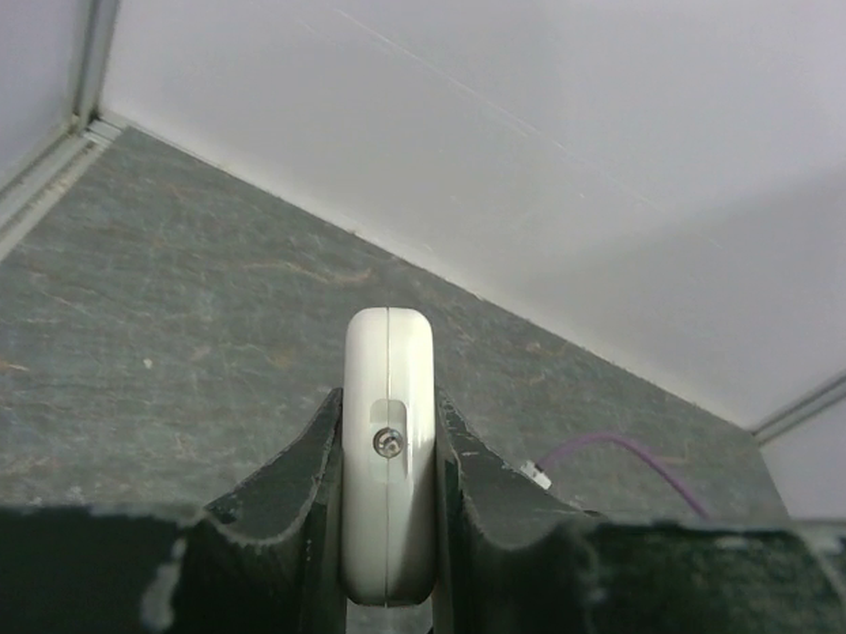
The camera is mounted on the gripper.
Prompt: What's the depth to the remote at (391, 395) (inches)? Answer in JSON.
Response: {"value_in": 4.1}

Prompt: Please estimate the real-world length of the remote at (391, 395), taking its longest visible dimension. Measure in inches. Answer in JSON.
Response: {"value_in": 2.1}

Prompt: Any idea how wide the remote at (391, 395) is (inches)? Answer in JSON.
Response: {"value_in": 0.6}

